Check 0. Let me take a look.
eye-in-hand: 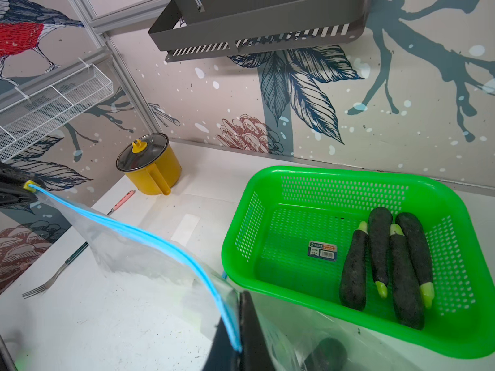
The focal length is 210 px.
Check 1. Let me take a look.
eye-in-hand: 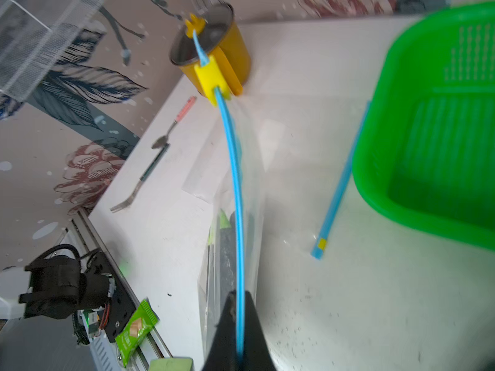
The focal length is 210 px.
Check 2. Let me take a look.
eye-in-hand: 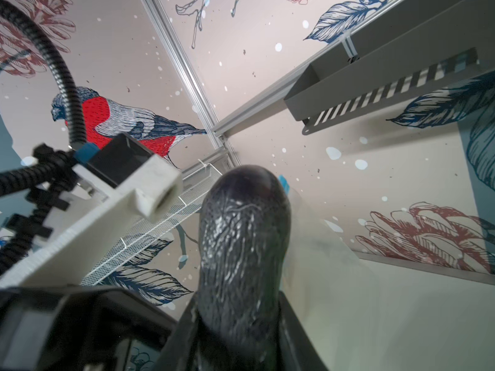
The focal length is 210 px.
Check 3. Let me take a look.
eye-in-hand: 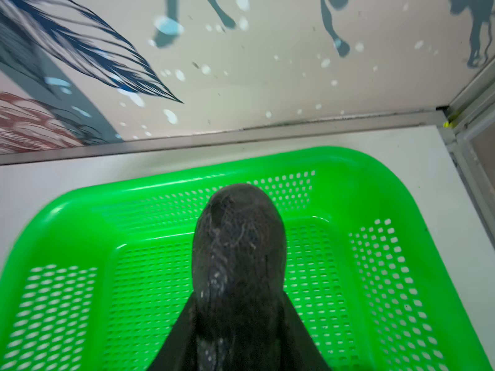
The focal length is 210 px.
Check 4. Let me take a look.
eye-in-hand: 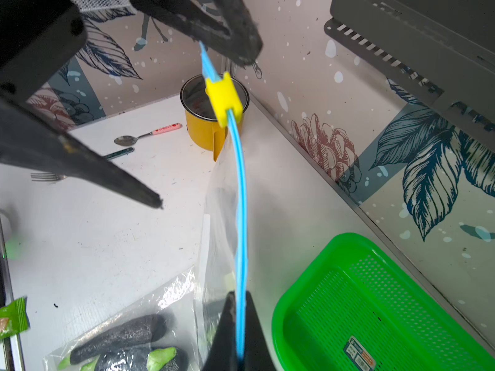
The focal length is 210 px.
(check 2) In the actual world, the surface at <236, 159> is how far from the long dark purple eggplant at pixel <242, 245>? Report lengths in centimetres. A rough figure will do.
67 cm
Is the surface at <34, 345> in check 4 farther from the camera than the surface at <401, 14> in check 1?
no
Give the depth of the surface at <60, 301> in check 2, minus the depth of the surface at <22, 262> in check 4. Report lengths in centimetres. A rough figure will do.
-32 cm
